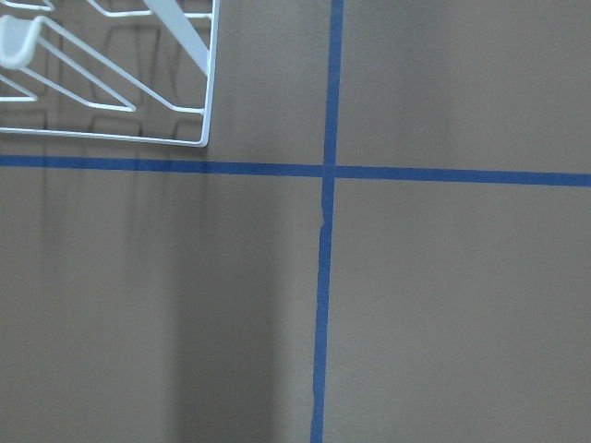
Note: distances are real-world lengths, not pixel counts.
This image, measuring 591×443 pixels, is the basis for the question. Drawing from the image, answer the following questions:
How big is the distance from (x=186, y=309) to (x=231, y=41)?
224 mm

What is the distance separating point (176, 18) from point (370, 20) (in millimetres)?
160

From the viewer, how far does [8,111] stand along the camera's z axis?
0.364 meters

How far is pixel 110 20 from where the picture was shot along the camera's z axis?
0.360 metres

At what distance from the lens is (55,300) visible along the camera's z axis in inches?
14.26

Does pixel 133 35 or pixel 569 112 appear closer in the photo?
pixel 569 112

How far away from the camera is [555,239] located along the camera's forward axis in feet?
1.095

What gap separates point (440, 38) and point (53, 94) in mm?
324

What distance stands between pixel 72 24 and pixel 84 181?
134 mm

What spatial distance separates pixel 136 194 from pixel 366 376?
241mm

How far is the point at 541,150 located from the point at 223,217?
25.9 centimetres

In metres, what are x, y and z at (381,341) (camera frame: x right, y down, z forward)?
(0.068, 0.098, 0.343)

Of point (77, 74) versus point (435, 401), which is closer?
point (435, 401)

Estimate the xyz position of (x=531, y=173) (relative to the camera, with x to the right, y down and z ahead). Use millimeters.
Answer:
(184, -36, 334)

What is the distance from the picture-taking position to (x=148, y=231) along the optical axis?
357 mm

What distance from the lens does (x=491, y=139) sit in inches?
13.28

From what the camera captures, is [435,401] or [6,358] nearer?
[435,401]

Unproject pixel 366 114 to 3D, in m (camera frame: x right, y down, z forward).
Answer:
(0.056, -0.085, 0.345)

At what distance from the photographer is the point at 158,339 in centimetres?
35.6

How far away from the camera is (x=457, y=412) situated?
1.109ft

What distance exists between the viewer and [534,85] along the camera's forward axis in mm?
336
